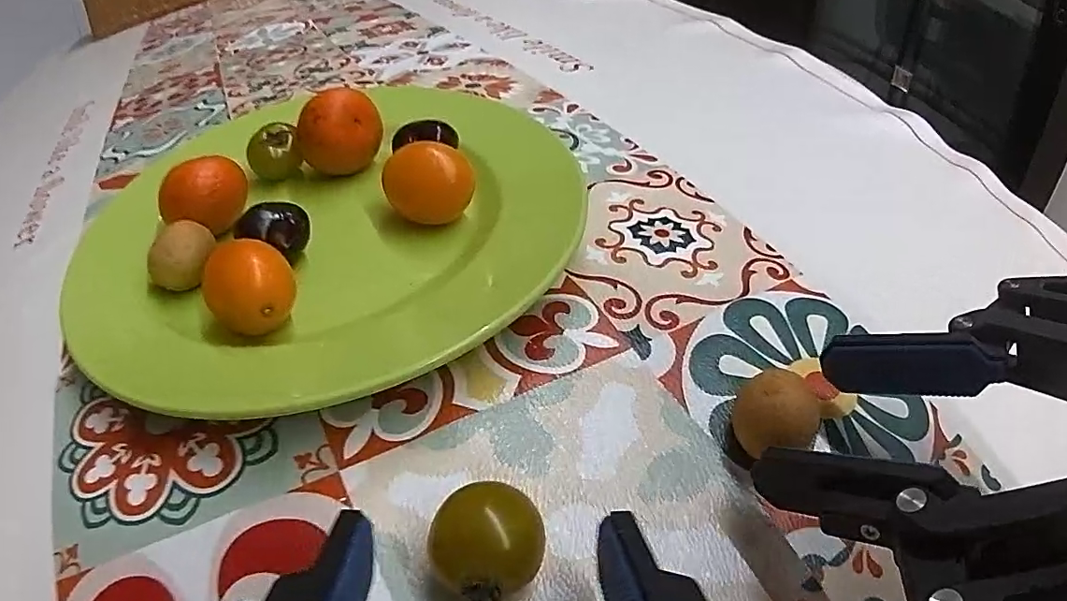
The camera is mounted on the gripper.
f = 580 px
Thinking about the green fruit at pixel (487, 543), would the green plate at pixel (492, 267) need to go farther away from the camera or closer to the camera to end up in the same spot?
1. closer
2. farther
=> 1.
in the photo, does the green fruit at pixel (487, 543) have to go down or up to get to the green plate at pixel (492, 267)?
1. down
2. up
=> 2.
With the gripper camera view in mind, would the green fruit at pixel (487, 543) be narrower than 0.4 inches?
1. No
2. Yes
=> 1.
